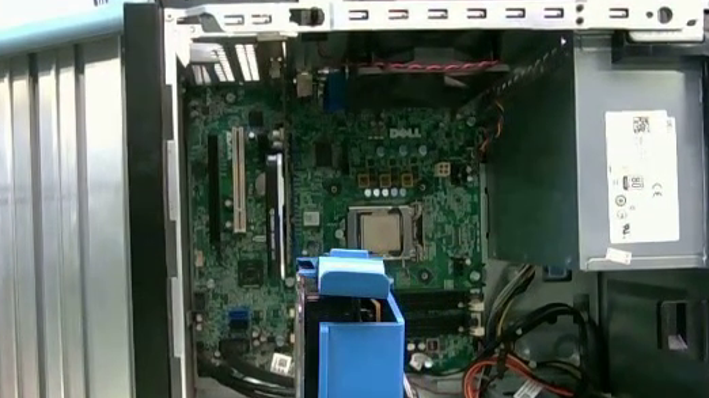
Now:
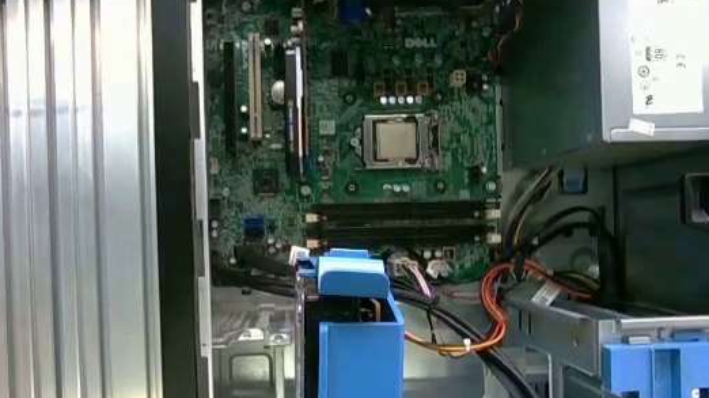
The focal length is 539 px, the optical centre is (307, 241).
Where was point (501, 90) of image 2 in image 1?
[486, 178]
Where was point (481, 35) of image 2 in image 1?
[466, 125]
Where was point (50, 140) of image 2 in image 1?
[36, 227]
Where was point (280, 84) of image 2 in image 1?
[263, 177]
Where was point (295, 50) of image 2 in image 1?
[277, 158]
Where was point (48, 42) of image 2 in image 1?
[33, 131]
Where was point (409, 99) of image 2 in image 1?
[393, 192]
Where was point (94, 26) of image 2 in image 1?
[79, 113]
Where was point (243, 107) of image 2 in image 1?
[228, 200]
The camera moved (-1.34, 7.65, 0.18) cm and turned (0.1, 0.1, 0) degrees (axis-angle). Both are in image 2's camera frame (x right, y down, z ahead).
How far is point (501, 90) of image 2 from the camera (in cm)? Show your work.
Match in image 1: (486, 178)
Lens distortion: small
With the camera's turn undone = (486, 178) rotated by (-0.1, -0.1, 0) degrees = (485, 179)
Disparity in y = 179 − 90 = 89 px
Pixels from centre = 179 − 241 = -62 px
Depth = (focal length × move down − pixels from centre × move ahead) / disparity = (539 × 7.65 − (-62) × 0.18) / 89 = (4123.35 − (-11.16)) / 89 = 4134.51 / 89 = 46.5 cm
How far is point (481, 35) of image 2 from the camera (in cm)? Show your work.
Match in image 1: (466, 125)
Lens distortion: small
With the camera's turn undone = (466, 125) rotated by (-0.1, -0.1, 0) degrees = (465, 126)
Disparity in y = 126 − 35 = 91 px
Pixels from centre = 126 − 241 = -115 px
Depth = (focal length × move down − pixels from centre × move ahead) / disparity = (539 × 7.65 − (-115) × 0.18) / 91 = (4123.35 − (-20.7)) / 91 = 4144.05 / 91 = 45.5 cm
